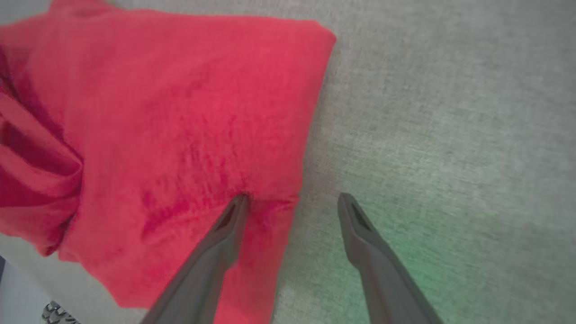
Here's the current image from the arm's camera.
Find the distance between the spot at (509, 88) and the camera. I'd estimate 0.094 m.
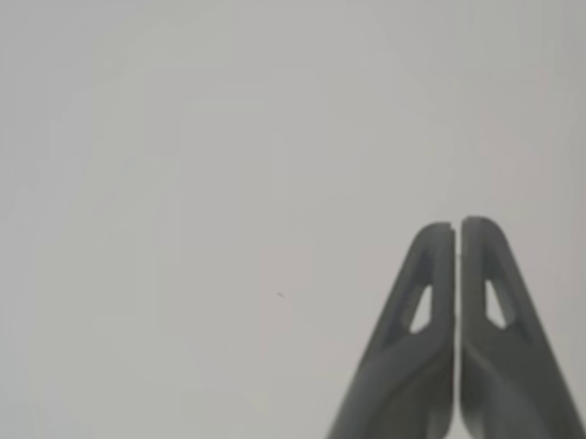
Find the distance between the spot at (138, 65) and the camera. I'd estimate 0.530 m.
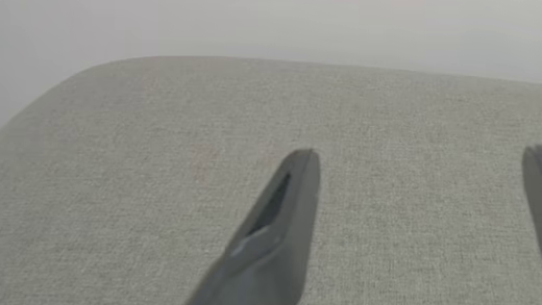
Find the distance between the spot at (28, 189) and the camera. I'd estimate 0.343 m.
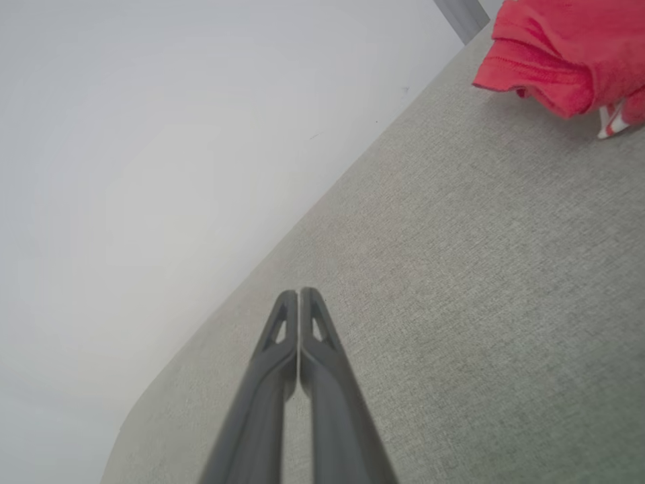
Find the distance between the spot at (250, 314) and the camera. I'd estimate 0.370 m.
